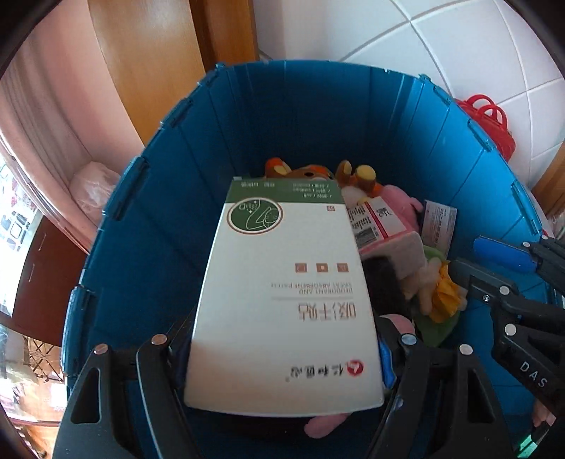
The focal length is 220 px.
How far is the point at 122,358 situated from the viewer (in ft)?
0.191

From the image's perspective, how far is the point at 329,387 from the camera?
2.57 inches

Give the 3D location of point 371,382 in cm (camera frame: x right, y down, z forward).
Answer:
(3.5, 5.7, 6.5)

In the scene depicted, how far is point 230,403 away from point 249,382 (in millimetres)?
12

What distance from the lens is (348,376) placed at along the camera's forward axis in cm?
6.7

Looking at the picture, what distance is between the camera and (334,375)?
6.8 centimetres

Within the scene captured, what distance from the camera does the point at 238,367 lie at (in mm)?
70

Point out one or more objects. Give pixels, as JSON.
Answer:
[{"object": "deep blue container", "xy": [283, 117]}]

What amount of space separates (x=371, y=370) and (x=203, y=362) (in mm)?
66

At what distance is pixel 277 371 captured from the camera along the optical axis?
70 mm

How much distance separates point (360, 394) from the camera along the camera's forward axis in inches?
2.45

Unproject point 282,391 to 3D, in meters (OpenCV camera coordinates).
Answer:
(0.001, 0.057, 0.065)

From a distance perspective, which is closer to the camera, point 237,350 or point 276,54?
point 237,350

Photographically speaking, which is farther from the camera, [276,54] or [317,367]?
[276,54]

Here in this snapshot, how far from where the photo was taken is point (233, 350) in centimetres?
7.5

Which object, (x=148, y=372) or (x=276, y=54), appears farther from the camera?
(x=276, y=54)
